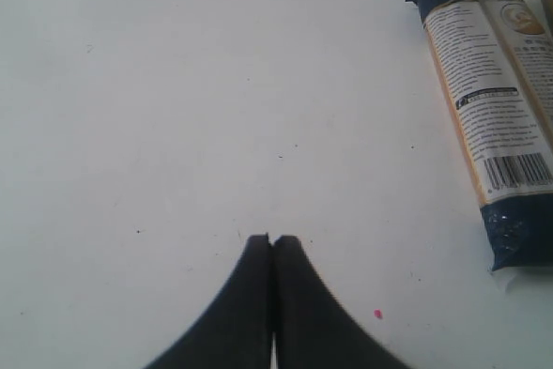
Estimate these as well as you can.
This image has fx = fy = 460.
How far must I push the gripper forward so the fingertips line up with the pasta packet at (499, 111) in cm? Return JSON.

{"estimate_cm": 20.1}

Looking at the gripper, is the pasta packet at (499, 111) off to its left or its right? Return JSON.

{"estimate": "right"}

